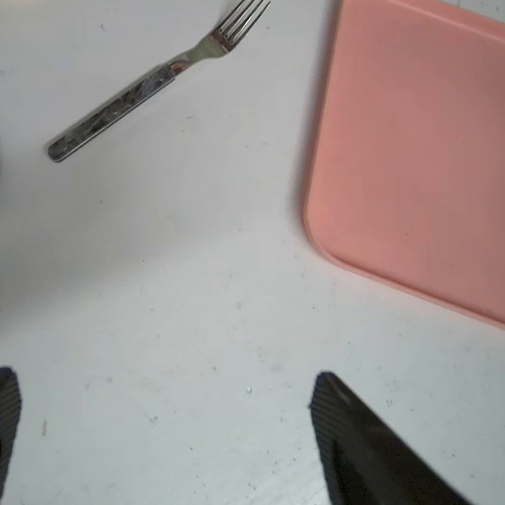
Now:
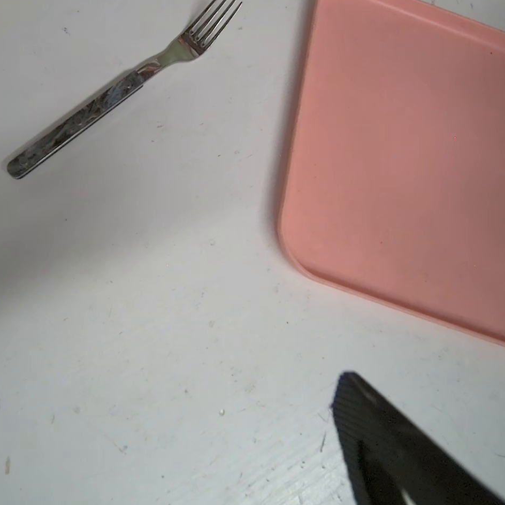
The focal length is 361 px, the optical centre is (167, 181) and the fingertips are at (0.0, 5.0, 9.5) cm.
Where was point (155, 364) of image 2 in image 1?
[184, 341]
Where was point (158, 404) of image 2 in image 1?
[187, 378]
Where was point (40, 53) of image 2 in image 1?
[79, 48]
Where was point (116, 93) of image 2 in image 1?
[149, 85]
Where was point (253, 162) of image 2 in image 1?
[279, 153]
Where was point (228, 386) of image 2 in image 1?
[255, 366]
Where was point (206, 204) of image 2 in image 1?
[234, 191]
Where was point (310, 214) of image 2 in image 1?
[335, 205]
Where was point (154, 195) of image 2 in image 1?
[185, 181]
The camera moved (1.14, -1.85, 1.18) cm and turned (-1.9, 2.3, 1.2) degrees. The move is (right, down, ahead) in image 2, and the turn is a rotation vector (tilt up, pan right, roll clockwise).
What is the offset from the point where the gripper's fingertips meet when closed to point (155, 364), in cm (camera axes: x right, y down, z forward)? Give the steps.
In image 1: (184, 341)
Lens distortion: small
With the camera's turn undone = (184, 341) rotated by (1.9, -2.3, -1.2) degrees = (173, 326)
Parallax in y = 326 - 364 = -38 px
Pixels from centre = 326 - 181 = 145 px
Depth = (focal length × move down - pixels from centre × move ahead) / parallax = (361 × (-1.85) - 145 × 1.18) / (-38) = (-667.85 - 171.1) / (-38) = -838.95 / (-38) = 22.1 cm
Right of the camera ≈ -0.8 cm
Down from the camera ≈ 10.5 cm
From the fingertips = (right, down, depth) - fingertips = (-0.8, 10.5, 22.1) - (0.0, 5.0, 9.5) = (-0.8, 5.5, 12.6) cm
Is that point where the fingertips would close? no
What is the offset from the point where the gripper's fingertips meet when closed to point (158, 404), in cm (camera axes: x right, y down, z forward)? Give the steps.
In image 1: (187, 378)
Lens distortion: small
With the camera's turn undone = (187, 378) rotated by (1.9, -2.3, -1.2) degrees = (176, 362)
Parallax in y = 362 - 404 = -42 px
Pixels from centre = 362 - 181 = 181 px
Depth = (focal length × move down - pixels from centre × move ahead) / parallax = (361 × (-1.85) - 181 × 1.18) / (-42) = (-667.85 - 213.58) / (-42) = -881.43 / (-42) = 21.0 cm
Right of the camera ≈ -0.5 cm
Down from the camera ≈ 12.2 cm
From the fingertips = (right, down, depth) - fingertips = (-0.5, 12.2, 21.0) - (0.0, 5.0, 9.5) = (-0.5, 7.2, 11.5) cm
Is that point where the fingertips would close? no
